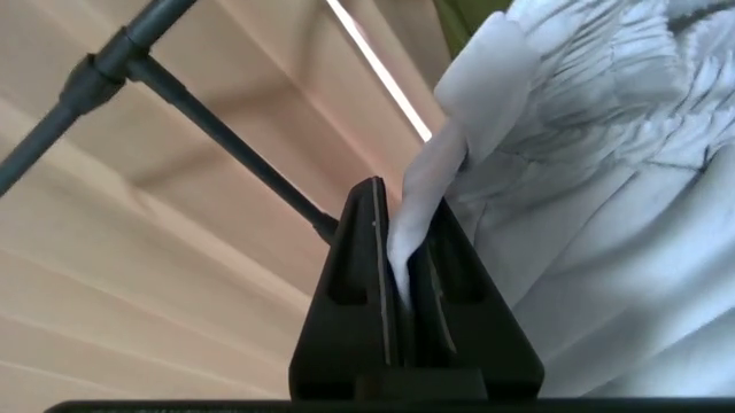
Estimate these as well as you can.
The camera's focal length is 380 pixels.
Given the spot at pixel x=82, y=24 and the spot at pixel x=416, y=142, the farther one from the lens is the spot at pixel x=416, y=142.
The spot at pixel x=308, y=277 has a depth from the camera of 811 mm.
The spot at pixel x=424, y=109 lies at roughly 611 mm from the camera.
